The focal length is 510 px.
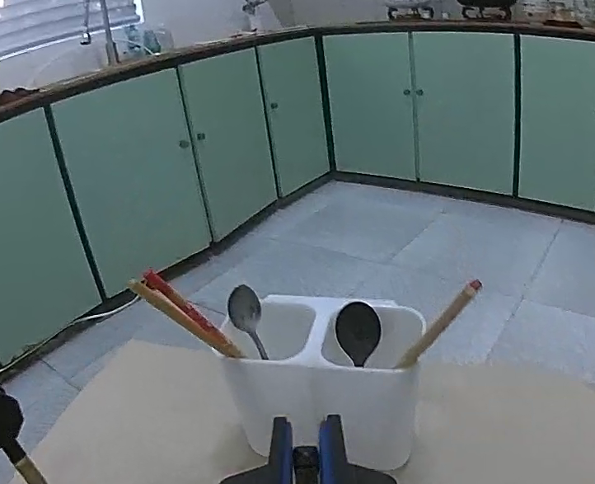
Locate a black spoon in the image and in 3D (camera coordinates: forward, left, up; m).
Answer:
[358,333], at (0.367, -0.045, -0.067)

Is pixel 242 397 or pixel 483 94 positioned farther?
pixel 483 94

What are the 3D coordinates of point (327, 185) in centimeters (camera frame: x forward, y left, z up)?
(251.2, -14.9, 28.4)

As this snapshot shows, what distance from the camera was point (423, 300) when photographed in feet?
4.883

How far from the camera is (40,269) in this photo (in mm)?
1395

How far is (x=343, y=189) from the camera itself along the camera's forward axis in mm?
2434

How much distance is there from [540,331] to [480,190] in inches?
37.93

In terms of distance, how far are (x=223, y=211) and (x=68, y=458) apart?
5.136ft

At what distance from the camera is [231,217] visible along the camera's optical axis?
1983 millimetres

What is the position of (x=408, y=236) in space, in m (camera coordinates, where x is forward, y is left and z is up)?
(1.898, -0.420, 0.026)

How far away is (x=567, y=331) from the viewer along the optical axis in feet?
4.129

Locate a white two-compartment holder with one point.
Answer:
[328,407]

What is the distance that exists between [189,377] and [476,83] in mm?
1808

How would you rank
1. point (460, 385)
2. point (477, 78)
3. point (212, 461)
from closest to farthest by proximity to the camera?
point (212, 461) < point (460, 385) < point (477, 78)

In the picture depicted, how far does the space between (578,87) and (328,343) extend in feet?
5.843

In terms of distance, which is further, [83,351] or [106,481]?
[83,351]

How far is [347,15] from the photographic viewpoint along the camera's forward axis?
268.8 cm

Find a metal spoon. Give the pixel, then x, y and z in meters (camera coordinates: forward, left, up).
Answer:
[245,307], at (0.388, 0.040, -0.051)

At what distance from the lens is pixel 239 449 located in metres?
0.416

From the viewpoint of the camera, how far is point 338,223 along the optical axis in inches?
81.47
